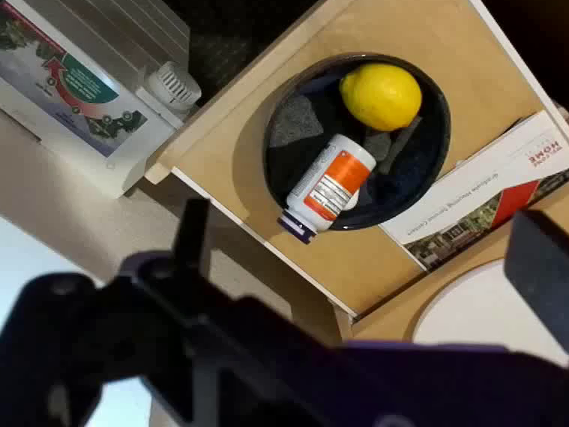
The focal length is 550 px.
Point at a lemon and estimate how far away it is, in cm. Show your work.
Position in the image: (378, 86)
Opposite edges: (348, 73), (414, 116)
Size in pixels = √((414 − 348)² + (116 − 73)²) = 79 px
Real size ≈ 7.3 cm
Depth = focal length × real size / size in pixels = 550 × 7.3 / 79 = 50.8 cm
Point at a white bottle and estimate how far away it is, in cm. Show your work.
Position in the image: (318, 199)
Opposite edges: (294, 235), (360, 146)
Size in pixels = √((360 − 294)² + (235 − 146)²) = 111 px
Real size ≈ 11.1 cm
Depth = focal length × real size / size in pixels = 550 × 11.1 / 111 = 55.0 cm
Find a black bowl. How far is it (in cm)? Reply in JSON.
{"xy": [395, 189], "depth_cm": 59.2}
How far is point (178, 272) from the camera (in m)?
0.114
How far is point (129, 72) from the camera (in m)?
0.689
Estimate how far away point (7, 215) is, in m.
0.535
